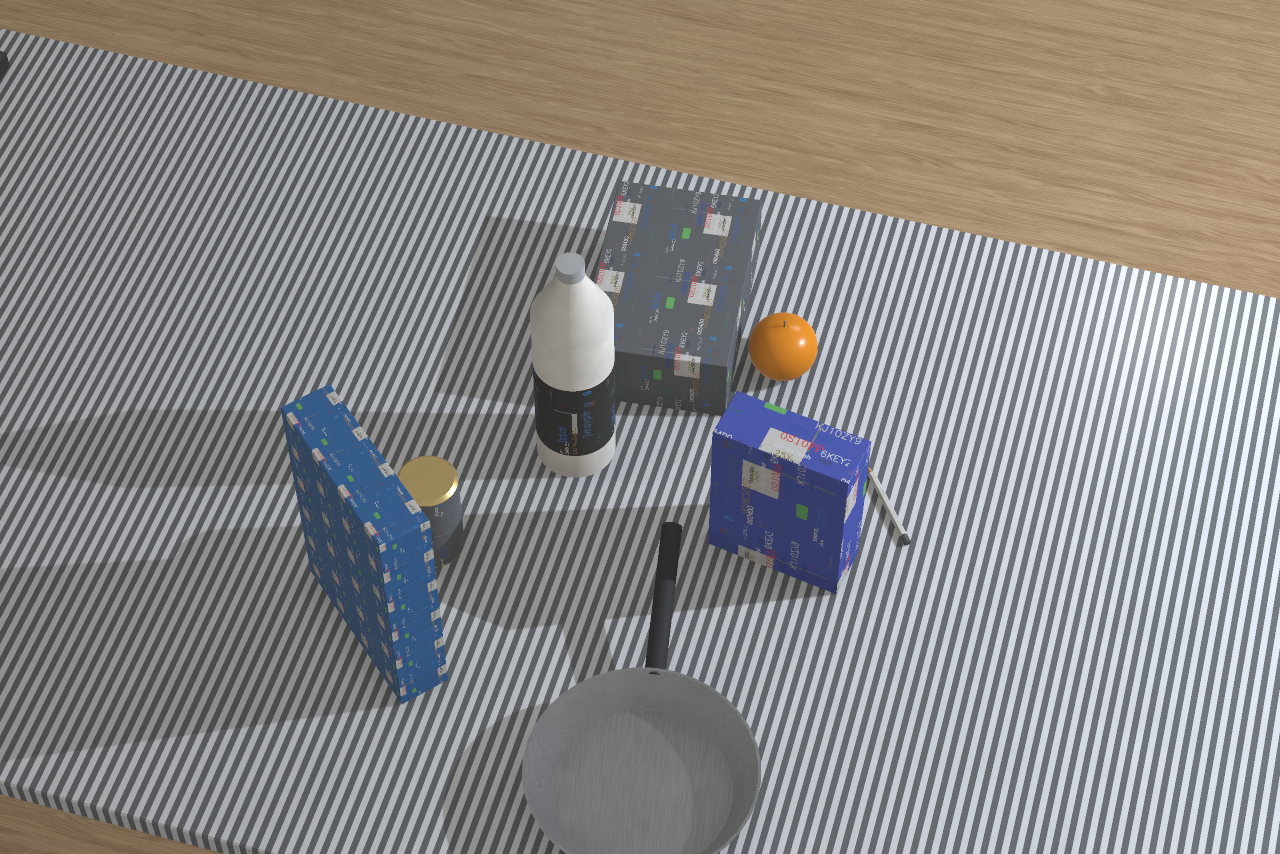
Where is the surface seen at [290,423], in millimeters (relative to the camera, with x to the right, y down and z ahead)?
(-345, -3, 2520)

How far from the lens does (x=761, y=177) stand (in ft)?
12.92

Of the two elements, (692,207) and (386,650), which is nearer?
(386,650)

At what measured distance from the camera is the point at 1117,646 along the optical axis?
8.852 ft

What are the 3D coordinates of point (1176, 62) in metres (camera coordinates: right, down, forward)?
(0.859, -0.584, 4.089)

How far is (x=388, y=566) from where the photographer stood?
245.8 centimetres

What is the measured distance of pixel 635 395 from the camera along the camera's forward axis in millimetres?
2882

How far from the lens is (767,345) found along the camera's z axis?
112.80 inches

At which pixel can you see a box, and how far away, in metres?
(678, 292), 2.876 metres

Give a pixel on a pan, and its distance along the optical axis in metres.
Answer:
[643,753], 2.615 metres

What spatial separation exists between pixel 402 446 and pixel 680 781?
20.75 inches

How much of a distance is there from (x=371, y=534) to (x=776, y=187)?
1.63 metres

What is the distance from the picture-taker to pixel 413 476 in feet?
8.80

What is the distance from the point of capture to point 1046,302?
9.795ft

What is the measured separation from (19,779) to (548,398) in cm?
67.4

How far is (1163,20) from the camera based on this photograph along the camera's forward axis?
4.15 m

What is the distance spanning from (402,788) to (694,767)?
0.30 m

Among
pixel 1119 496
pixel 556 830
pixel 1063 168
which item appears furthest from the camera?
pixel 1063 168

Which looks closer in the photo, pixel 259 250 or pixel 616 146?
pixel 259 250
